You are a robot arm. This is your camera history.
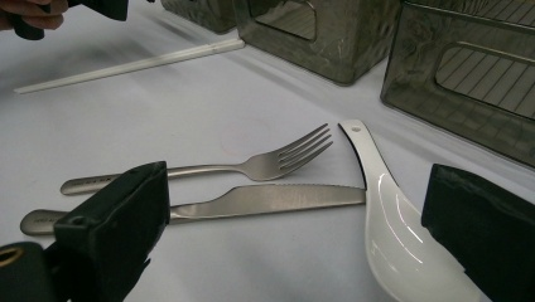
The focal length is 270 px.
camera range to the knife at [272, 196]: 16.8 centimeters
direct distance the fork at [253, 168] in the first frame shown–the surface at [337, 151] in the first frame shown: 5.9 centimeters
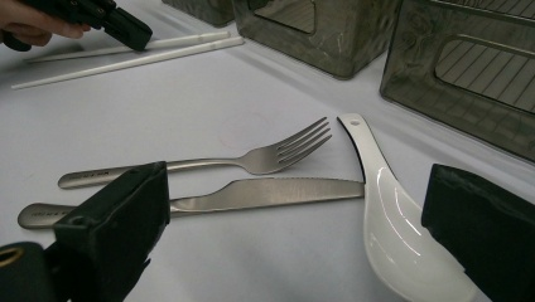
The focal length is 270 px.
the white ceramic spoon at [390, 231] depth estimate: 13.4 centimeters
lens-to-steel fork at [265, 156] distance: 18.5 centimeters
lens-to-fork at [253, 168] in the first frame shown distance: 18.7 centimeters
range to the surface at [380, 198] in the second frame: 14.5 centimeters
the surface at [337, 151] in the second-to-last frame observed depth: 18.8 centimeters
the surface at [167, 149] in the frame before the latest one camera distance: 21.0 centimeters
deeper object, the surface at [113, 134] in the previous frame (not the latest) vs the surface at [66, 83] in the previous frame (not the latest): The surface at [66, 83] in the previous frame (not the latest)
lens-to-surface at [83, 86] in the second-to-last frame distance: 28.7 centimeters
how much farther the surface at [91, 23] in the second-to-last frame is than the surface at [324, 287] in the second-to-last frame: 26.6 centimeters
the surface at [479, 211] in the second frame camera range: 6.7 centimeters
